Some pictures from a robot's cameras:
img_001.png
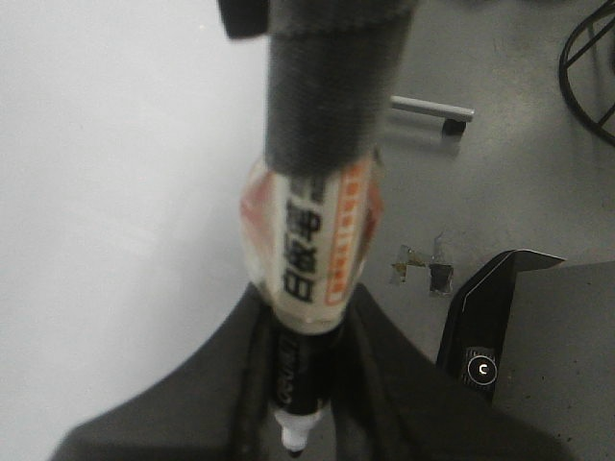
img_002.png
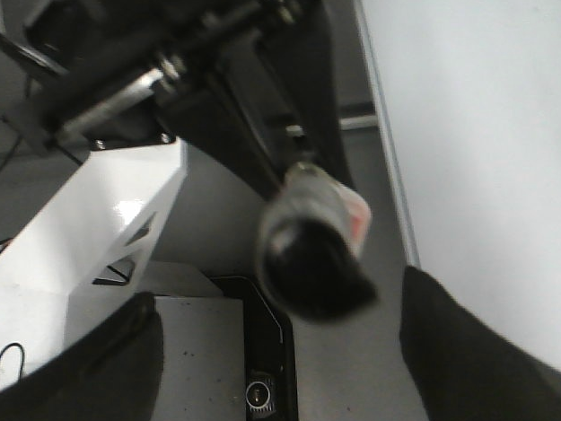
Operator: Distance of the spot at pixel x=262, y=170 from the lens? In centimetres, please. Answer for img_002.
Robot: The distance from the camera to the spot at pixel x=262, y=170 is 16.1 centimetres.
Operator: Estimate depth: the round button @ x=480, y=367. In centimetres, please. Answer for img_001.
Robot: The round button @ x=480, y=367 sits 83.3 centimetres from the camera.
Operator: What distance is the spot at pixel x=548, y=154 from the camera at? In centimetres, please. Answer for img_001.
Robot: Along the camera's viewing axis, the spot at pixel x=548, y=154 is 108.7 centimetres out.
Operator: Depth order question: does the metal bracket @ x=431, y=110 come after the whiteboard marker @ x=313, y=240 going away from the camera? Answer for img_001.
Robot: yes
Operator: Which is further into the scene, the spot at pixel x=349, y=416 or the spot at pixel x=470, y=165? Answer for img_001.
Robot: For the spot at pixel x=349, y=416 versus the spot at pixel x=470, y=165, the deeper object is the spot at pixel x=470, y=165.
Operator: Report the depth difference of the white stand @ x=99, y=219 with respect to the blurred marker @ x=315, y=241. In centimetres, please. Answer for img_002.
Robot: Behind the blurred marker @ x=315, y=241, at a greater camera distance, sits the white stand @ x=99, y=219, by 40.3 centimetres.
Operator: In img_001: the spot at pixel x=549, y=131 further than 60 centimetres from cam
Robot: yes
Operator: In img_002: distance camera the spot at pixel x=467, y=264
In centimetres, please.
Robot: Measured from the camera, the spot at pixel x=467, y=264 is 41.0 centimetres away.
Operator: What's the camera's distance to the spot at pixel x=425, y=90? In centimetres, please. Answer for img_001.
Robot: From where the picture was taken, the spot at pixel x=425, y=90 is about 119.8 centimetres away.
